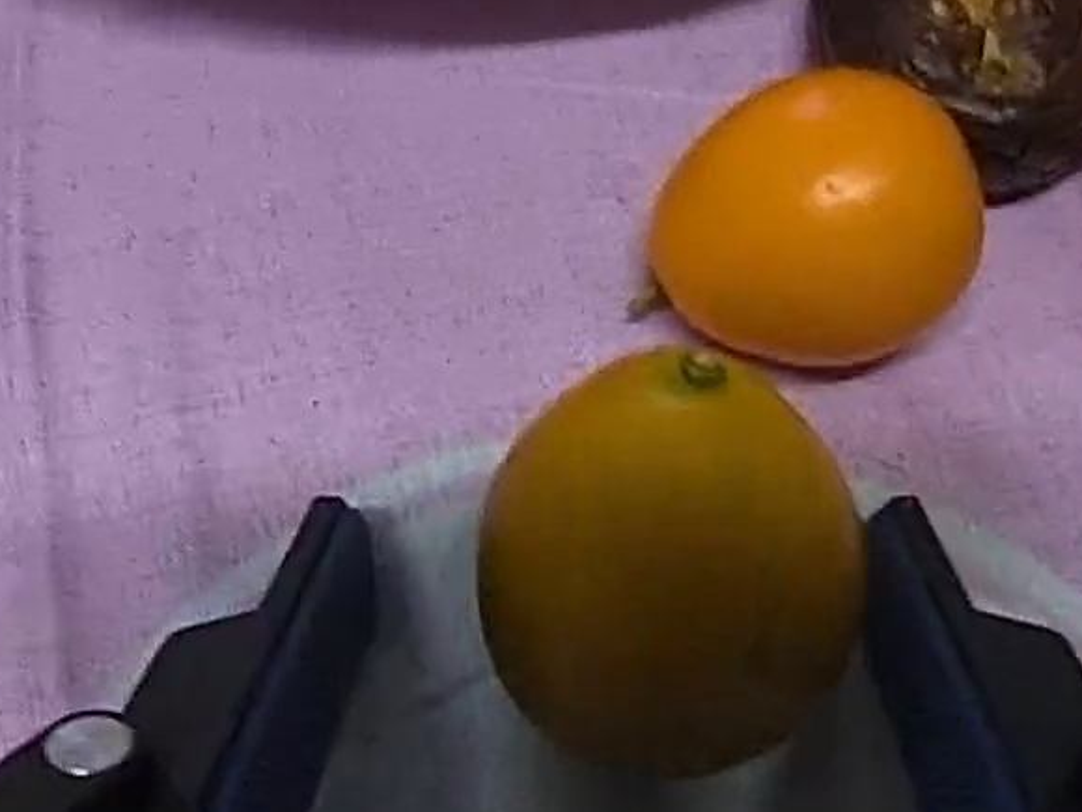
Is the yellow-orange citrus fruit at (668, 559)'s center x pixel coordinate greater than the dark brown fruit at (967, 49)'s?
no
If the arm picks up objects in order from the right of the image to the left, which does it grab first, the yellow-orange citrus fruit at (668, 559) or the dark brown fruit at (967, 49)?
the dark brown fruit
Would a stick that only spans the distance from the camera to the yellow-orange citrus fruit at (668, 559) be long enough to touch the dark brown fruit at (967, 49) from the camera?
no
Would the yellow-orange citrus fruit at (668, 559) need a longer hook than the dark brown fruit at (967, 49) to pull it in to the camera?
no
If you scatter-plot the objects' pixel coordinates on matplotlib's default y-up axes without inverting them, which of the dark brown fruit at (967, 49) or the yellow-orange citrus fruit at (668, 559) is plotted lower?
the dark brown fruit
